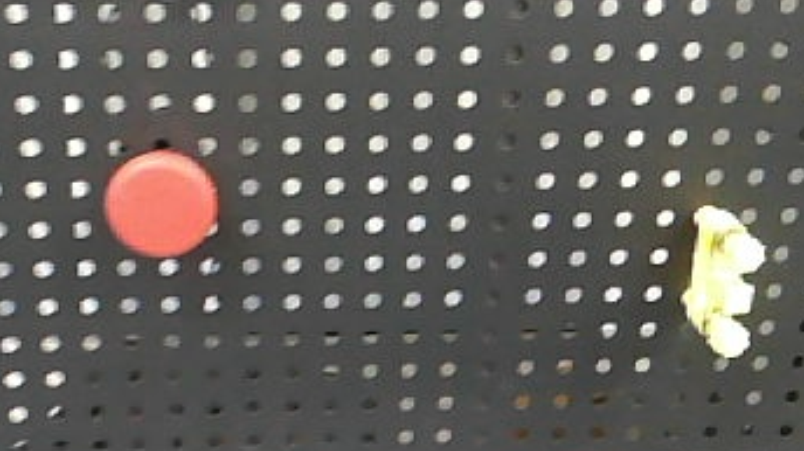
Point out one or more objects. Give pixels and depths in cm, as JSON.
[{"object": "black perforated pegboard", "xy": [57, 316], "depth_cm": 44.6}]
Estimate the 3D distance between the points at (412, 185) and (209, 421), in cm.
12.8
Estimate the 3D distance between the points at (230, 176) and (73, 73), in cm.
6.6
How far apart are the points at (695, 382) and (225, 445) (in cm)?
19.5
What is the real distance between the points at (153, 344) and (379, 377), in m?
0.092
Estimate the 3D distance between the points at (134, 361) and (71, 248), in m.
0.052
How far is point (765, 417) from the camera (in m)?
0.482
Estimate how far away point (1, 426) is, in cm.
46.5
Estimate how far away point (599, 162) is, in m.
0.427
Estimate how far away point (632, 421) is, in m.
0.477
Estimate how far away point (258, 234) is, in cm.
43.6
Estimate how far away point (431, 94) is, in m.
0.412
